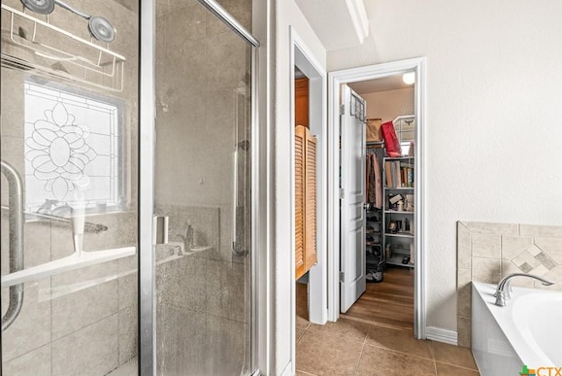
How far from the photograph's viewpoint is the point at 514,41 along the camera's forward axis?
6.07 ft

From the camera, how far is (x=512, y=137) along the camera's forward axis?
1.87 metres

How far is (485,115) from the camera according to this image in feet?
6.34

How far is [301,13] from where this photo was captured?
6.17 feet

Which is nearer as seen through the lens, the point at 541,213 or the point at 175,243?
the point at 175,243

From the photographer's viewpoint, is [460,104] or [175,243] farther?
[460,104]

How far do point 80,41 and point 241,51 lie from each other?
2.28 ft

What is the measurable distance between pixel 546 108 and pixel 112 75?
98.6 inches

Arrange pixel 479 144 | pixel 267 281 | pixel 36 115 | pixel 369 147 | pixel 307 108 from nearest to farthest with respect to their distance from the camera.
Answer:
pixel 36 115 < pixel 267 281 < pixel 479 144 < pixel 307 108 < pixel 369 147

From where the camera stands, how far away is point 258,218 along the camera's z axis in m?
1.58

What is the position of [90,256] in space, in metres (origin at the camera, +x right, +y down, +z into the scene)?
(-0.79, 0.29, 1.21)

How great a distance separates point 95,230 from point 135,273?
0.26 meters

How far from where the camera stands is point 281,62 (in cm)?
159

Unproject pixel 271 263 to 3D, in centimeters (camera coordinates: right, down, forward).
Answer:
(-5, 42, 157)

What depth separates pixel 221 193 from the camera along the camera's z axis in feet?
4.53

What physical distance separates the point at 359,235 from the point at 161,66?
7.77ft

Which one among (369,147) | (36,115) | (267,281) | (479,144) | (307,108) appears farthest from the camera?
(369,147)

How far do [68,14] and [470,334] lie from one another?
9.70ft

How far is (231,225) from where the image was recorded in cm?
144

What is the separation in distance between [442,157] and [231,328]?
183 cm

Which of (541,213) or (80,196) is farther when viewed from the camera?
(541,213)

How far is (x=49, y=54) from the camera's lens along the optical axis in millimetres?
1178

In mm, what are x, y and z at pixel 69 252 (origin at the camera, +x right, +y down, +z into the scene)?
(-838, 254, 1161)
